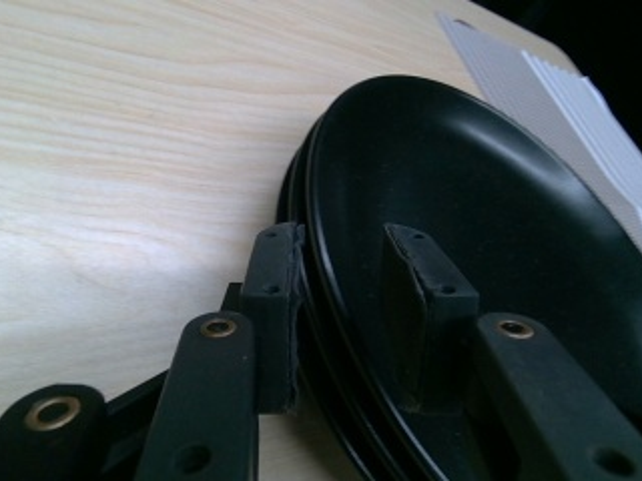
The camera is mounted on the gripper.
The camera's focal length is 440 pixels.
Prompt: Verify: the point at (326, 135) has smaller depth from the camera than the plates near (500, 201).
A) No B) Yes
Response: B

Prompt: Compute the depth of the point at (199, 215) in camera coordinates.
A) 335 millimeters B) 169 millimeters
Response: B

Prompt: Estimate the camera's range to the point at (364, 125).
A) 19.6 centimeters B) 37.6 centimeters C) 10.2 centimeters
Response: A

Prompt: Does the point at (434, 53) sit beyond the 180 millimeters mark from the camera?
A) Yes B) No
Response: A

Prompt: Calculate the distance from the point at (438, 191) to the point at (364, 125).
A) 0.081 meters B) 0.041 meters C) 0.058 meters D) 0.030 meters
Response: C

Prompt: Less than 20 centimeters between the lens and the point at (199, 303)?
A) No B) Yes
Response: B

